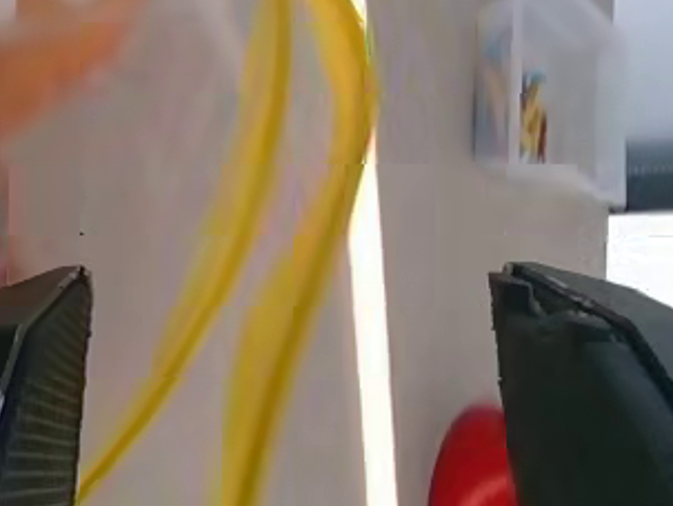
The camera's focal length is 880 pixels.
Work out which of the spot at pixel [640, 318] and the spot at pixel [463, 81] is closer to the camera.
the spot at pixel [640, 318]

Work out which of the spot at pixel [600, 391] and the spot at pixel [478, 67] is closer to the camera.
the spot at pixel [600, 391]

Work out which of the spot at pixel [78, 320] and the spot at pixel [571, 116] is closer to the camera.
the spot at pixel [78, 320]

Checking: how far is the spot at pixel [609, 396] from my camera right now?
about 7.5 cm

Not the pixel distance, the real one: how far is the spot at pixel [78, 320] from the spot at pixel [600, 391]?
about 5.2 cm

